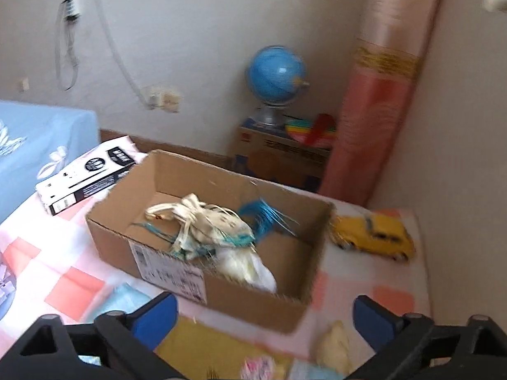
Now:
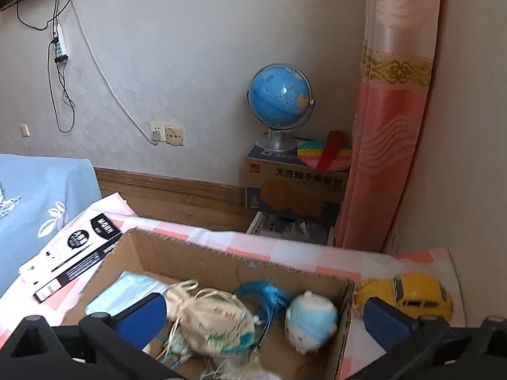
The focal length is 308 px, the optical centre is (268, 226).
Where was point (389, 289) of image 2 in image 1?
[361, 225]
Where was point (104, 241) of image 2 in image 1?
[119, 167]
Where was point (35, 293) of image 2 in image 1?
[51, 205]
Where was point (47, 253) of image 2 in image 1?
[64, 174]
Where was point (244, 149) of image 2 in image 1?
[236, 122]
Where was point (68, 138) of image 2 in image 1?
[67, 96]
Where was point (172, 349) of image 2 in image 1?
[180, 245]
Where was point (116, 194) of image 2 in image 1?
[126, 137]
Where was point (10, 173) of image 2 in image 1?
[15, 118]
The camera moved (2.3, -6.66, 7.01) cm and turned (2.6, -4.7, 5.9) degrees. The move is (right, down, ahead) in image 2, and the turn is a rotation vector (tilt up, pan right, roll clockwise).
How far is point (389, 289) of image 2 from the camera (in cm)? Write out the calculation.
Match in image 1: (361, 225)
Lens distortion: too large to triangulate
Estimated depth ≈ 30.3 cm
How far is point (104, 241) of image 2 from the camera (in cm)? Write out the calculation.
Match in image 1: (119, 167)
Lens distortion: too large to triangulate
Estimated depth ≈ 36.0 cm
